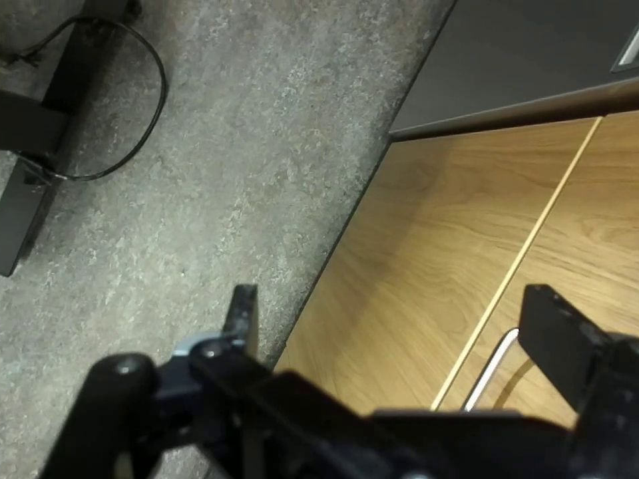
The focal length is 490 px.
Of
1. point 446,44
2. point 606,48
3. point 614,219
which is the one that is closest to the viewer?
point 614,219

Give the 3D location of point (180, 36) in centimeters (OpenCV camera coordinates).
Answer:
(-28.1, -40.8, 96.9)

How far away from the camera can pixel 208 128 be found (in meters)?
1.00

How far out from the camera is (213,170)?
1.02 meters

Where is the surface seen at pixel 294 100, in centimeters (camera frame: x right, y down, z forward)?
(-5.3, -29.1, 102.2)

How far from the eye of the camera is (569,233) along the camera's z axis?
365mm

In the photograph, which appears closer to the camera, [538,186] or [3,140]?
[538,186]

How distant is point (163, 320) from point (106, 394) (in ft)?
3.30

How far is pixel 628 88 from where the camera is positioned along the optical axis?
1.209 ft

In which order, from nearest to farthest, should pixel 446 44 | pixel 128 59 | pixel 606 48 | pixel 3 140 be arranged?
pixel 606 48 → pixel 3 140 → pixel 446 44 → pixel 128 59

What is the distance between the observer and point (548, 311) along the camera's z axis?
0.478 ft

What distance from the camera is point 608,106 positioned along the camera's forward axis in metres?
0.40

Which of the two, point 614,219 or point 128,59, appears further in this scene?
point 128,59

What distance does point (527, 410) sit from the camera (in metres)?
0.32

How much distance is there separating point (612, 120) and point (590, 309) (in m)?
0.16

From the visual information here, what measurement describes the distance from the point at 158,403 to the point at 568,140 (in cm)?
41.9

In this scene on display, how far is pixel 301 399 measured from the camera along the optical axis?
0.299ft

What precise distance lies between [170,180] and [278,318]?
380 millimetres

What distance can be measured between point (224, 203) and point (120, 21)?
39.9cm

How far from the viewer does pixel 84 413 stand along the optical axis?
0.299ft

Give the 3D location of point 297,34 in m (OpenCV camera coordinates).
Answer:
(-0.045, -0.422, 1.003)

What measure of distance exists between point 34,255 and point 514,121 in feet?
3.07

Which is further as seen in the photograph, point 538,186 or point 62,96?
point 62,96
